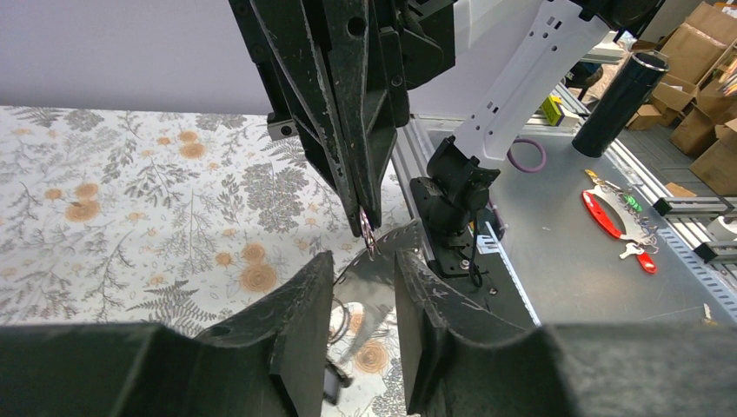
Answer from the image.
please estimate depth for point [254, 154] -> Point [254, 154] is at a depth of 25.3 inches.
Find the depth of point [436, 99]. -> The depth of point [436, 99] is 31.7 inches.
camera to point [335, 84] longer than camera to point [418, 143]? -> Nope.
Depth estimate for point [148, 314], please. -> Point [148, 314] lies at roughly 16.8 inches from the camera.
